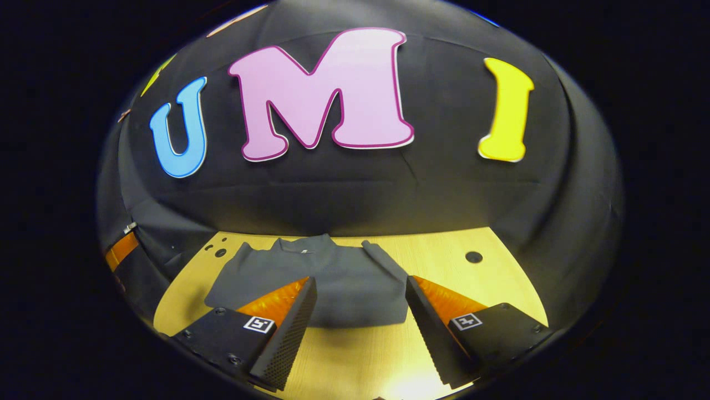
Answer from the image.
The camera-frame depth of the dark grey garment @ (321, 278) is 40.3 cm.
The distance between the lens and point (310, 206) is 45.8 cm.
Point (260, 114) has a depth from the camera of 26.7 cm.
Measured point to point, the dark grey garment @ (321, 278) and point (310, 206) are 21.1 cm apart.
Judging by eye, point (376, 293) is 33.2 cm from the camera.
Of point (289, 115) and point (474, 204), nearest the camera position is point (289, 115).
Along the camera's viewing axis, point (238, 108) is 25.1 cm out.
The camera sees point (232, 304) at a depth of 26.8 cm.
